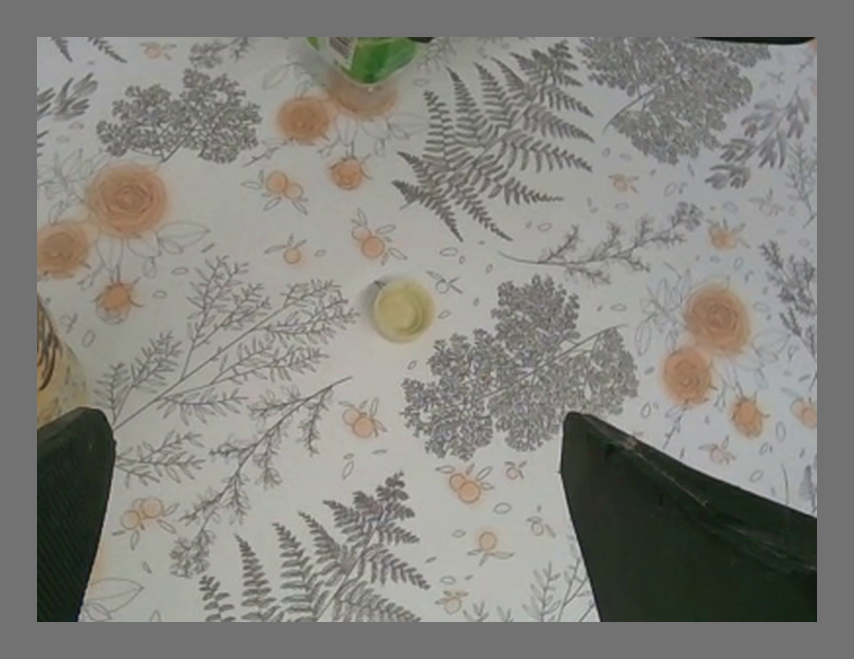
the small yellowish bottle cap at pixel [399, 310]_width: 32 mm
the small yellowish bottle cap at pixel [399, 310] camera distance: 390 mm
